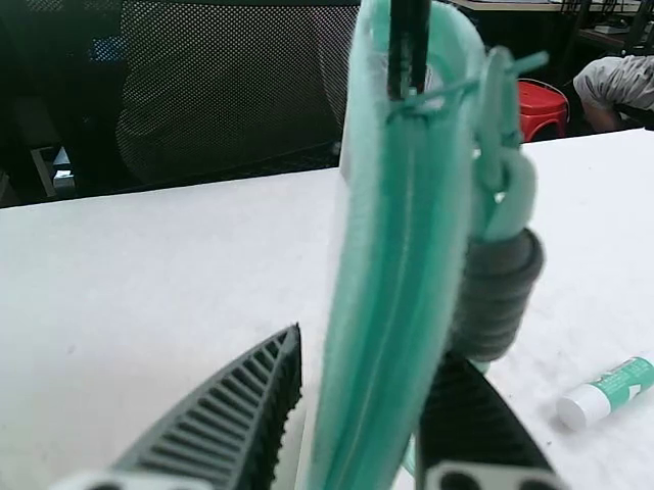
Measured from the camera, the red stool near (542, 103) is 173 cm away.
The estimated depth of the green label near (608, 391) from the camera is 27 cm.
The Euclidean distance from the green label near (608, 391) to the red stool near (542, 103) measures 170 cm.
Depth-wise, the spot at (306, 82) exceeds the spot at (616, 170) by 9 cm.
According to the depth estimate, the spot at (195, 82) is 57 cm from the camera.
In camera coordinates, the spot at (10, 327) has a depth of 31 cm.
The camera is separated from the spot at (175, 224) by 41 cm.
